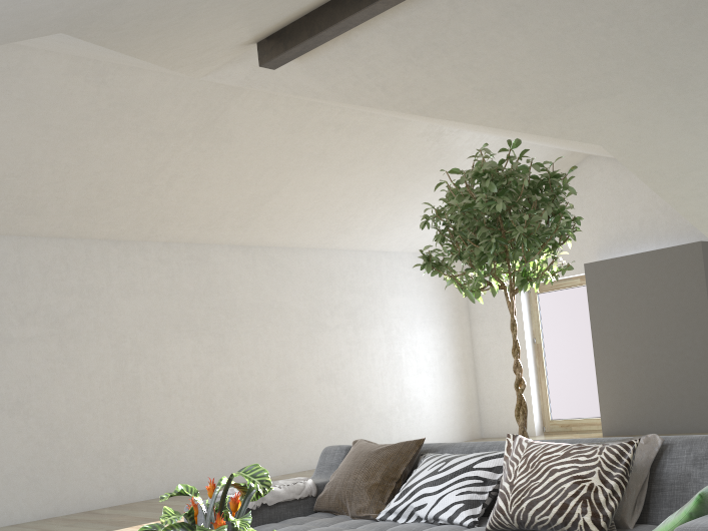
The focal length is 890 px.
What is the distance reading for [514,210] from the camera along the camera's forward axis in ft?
12.8

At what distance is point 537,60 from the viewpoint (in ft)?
21.9

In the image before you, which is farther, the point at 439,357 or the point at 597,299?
the point at 439,357

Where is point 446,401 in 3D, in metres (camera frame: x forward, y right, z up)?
(12.65, 1.33, -1.95)

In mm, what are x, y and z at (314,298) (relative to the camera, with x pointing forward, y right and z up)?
(11318, -494, -418)

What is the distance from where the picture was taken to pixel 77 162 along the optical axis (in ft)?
26.9

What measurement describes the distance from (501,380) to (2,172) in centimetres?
753

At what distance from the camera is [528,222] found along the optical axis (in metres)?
3.82

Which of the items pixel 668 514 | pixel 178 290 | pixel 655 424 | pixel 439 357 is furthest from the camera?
pixel 439 357

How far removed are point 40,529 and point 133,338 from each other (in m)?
2.39

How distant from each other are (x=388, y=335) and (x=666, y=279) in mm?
3690

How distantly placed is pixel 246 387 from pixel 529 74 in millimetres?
5221

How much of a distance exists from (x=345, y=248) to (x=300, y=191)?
1.90 meters

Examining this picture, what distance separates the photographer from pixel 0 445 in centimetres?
839

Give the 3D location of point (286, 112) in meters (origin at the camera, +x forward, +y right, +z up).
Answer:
(8.64, -0.63, 1.43)

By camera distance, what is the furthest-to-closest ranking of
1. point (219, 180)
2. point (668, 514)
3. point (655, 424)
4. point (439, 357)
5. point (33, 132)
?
1. point (439, 357)
2. point (655, 424)
3. point (219, 180)
4. point (33, 132)
5. point (668, 514)

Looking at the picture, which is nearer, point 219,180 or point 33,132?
point 33,132

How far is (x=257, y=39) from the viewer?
6893mm

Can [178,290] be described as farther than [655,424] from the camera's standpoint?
No

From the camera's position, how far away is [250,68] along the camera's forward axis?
24.5ft

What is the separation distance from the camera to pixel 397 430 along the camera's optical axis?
11895mm

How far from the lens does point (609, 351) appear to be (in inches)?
440

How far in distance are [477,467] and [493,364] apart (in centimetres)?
968
